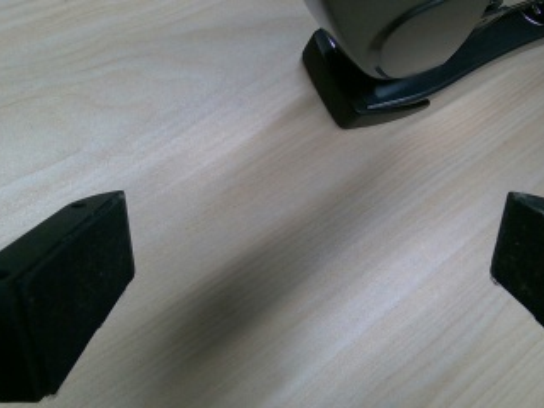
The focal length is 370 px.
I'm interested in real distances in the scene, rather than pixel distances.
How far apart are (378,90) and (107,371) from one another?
156 mm

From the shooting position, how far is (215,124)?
0.16m

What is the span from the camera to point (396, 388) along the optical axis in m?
0.15

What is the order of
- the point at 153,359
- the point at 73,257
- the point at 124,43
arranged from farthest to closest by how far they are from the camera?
1. the point at 124,43
2. the point at 153,359
3. the point at 73,257

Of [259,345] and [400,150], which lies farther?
[400,150]

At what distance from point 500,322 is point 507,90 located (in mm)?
125

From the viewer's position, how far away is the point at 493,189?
180mm

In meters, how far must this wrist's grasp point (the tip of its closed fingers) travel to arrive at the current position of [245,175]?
0.06

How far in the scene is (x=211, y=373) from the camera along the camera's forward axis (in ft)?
0.45

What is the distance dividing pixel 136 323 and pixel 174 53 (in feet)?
0.38

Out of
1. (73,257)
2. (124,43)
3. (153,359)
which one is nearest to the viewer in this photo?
(73,257)

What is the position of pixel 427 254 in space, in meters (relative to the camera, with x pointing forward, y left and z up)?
(0.164, -0.071, -0.023)

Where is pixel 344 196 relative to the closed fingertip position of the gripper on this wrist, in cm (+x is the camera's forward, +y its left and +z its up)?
(5.3, -1.8, 0.5)

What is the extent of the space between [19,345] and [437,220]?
16.2cm

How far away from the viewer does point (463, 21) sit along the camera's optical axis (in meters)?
0.11

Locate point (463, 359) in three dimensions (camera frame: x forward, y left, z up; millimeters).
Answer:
(155, -83, -67)

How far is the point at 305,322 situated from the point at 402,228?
61mm

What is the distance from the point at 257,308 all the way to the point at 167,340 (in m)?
0.04

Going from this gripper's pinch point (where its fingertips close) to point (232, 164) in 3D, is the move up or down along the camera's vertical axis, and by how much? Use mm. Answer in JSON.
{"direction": "up", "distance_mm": 19}

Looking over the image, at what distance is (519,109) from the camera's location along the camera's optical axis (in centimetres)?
19.7

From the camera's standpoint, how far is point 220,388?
0.14m

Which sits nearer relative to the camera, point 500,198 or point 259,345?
point 259,345

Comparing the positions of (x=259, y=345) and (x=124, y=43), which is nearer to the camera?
(x=259, y=345)

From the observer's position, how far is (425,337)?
15.4 cm

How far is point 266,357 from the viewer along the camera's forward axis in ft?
0.46

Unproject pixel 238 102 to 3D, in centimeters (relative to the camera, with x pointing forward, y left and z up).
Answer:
(16.5, 1.5, 4.5)

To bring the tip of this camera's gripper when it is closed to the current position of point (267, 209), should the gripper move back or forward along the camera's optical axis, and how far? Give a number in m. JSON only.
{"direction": "forward", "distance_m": 0.044}
